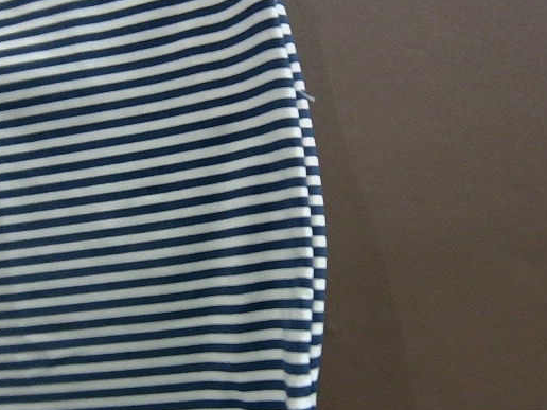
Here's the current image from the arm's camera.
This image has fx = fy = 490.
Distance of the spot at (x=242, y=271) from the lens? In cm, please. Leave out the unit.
16.0
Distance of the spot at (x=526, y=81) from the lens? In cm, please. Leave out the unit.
15.8
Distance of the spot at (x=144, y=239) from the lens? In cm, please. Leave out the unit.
16.6
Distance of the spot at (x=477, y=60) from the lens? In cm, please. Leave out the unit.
16.0
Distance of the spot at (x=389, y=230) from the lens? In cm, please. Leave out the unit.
16.3
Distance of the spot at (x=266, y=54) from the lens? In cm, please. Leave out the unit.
16.0
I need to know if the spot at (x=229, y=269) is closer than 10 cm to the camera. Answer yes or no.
no
